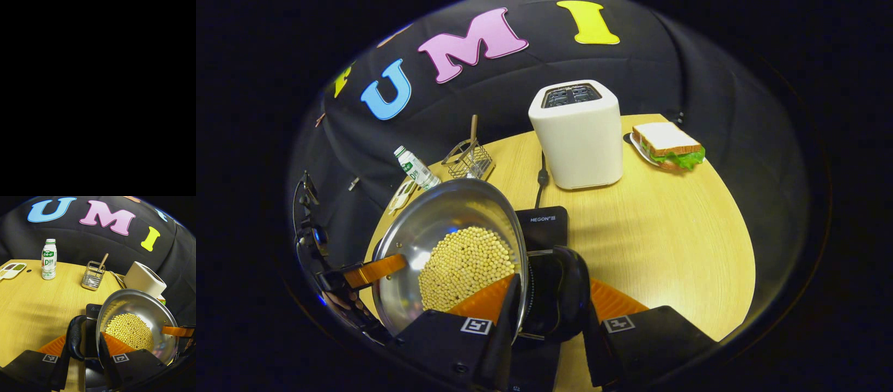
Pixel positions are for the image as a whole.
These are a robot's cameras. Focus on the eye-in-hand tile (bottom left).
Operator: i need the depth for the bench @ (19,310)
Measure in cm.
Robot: ~18.3 cm
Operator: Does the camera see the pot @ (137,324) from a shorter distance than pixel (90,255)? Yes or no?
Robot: yes
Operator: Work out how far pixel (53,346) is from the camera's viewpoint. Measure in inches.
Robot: ~3.2 in
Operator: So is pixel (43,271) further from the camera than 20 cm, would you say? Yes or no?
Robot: yes
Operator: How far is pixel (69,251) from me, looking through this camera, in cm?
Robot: ~50.0 cm
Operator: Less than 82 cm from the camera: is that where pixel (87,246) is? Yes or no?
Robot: yes
